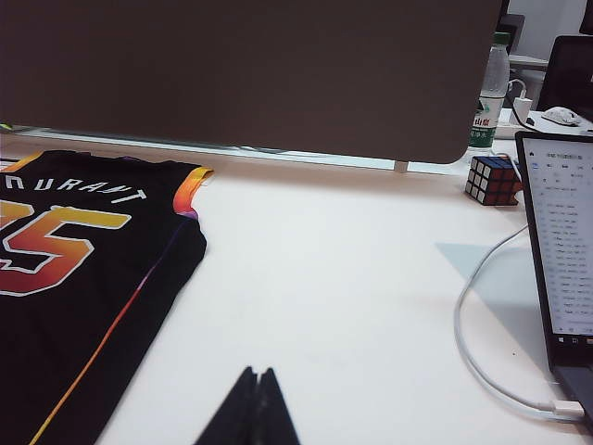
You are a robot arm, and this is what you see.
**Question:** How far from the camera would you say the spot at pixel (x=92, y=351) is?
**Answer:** ~30.8 centimetres

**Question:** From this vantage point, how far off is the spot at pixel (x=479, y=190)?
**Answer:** ~62.5 centimetres

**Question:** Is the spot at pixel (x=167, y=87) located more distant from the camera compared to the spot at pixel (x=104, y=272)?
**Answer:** yes

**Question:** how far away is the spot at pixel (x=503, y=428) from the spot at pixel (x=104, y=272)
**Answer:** ~35.0 centimetres

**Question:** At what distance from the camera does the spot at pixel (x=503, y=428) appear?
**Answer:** ~28.2 centimetres

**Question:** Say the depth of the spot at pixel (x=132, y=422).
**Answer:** ~26.8 centimetres

